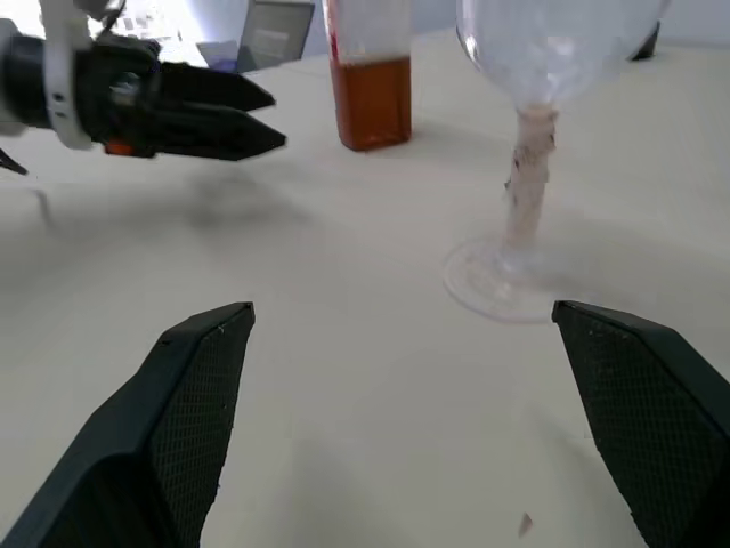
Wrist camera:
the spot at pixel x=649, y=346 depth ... 2.8 inches
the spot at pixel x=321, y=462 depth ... 5.3 inches
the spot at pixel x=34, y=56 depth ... 8.8 inches
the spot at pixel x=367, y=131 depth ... 13.7 inches
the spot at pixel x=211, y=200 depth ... 12.0 inches
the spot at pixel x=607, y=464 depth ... 3.2 inches
